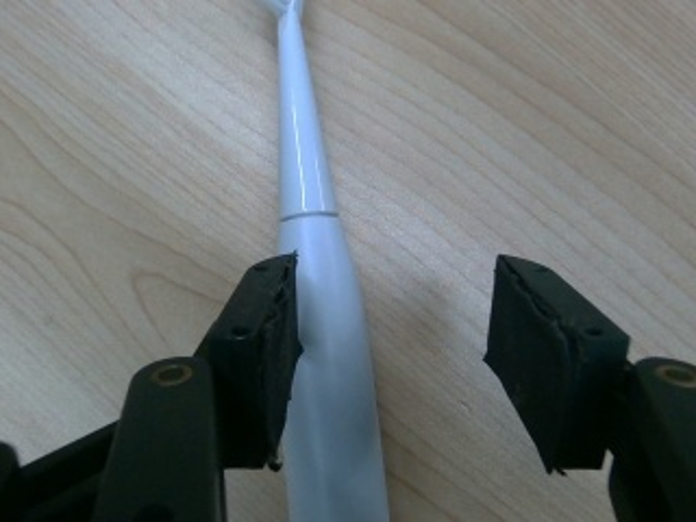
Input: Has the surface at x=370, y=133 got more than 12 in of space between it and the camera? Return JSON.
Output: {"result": false}
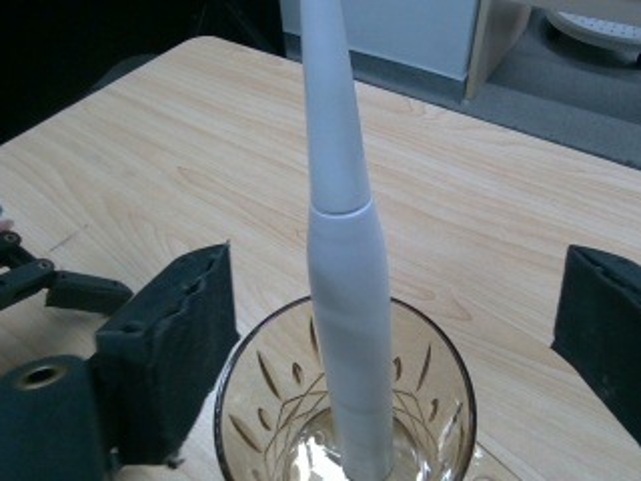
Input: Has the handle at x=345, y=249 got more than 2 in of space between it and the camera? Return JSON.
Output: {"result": true}
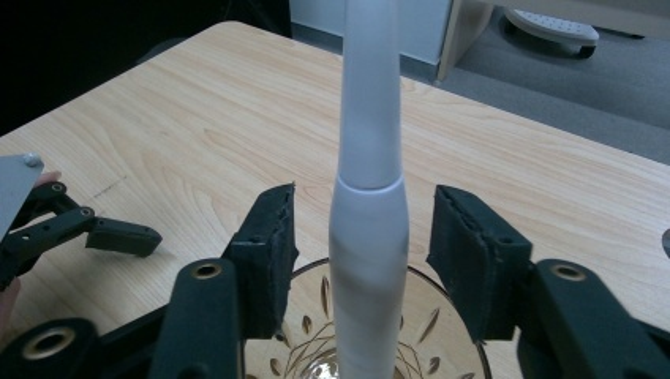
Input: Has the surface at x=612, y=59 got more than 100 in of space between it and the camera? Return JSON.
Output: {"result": false}
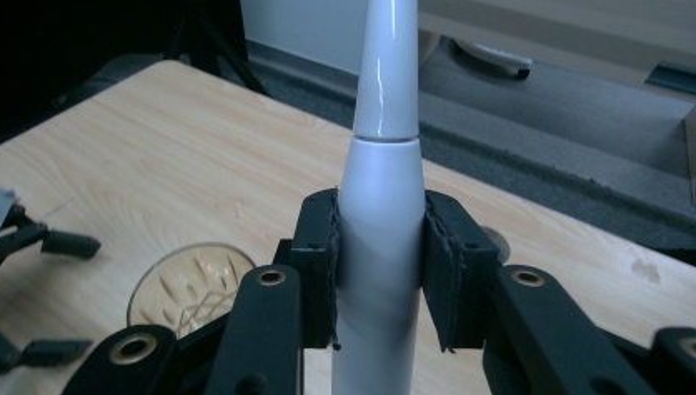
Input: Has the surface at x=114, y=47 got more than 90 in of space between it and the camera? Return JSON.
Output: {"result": false}
